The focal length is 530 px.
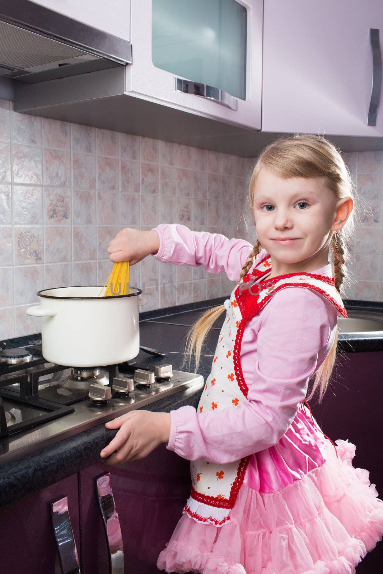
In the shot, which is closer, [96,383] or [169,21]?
[96,383]

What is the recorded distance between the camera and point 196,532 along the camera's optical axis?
882mm

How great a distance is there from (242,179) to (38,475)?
5.58 ft

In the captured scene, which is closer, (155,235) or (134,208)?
(155,235)

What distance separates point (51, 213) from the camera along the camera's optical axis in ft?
4.47

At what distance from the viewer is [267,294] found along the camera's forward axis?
33.4 inches

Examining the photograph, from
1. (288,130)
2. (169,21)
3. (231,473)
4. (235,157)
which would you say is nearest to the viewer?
(231,473)

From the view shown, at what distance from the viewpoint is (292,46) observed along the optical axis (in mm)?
1562

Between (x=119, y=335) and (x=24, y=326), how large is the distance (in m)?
0.55

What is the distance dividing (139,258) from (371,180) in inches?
54.9

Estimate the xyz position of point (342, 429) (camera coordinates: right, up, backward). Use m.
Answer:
(0.40, -0.38, -1.41)

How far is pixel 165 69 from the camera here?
1188 mm

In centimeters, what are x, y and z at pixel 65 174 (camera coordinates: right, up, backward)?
(-33, 30, -139)

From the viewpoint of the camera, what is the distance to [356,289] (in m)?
2.13

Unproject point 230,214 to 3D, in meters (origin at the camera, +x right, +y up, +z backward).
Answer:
(0.16, 0.29, -2.11)

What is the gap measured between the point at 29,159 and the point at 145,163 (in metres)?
0.45

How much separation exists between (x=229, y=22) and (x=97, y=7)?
538 millimetres

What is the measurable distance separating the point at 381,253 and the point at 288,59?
875 mm

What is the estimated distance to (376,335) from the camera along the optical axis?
4.68ft

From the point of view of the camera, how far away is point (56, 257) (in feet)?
4.55

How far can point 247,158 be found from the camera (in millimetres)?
2166

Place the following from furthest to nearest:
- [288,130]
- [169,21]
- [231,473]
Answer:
[288,130], [169,21], [231,473]
